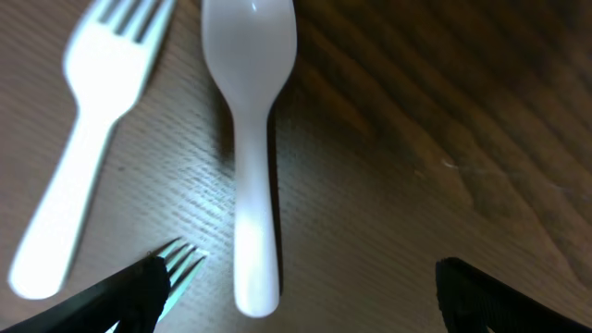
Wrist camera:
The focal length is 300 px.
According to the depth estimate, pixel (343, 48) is 116mm from the camera.
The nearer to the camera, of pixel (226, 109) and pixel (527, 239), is pixel (226, 109).
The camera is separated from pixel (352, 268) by 153mm.
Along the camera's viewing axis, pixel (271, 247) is 144mm out.
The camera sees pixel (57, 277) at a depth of 149mm.
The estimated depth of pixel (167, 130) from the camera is 125mm.
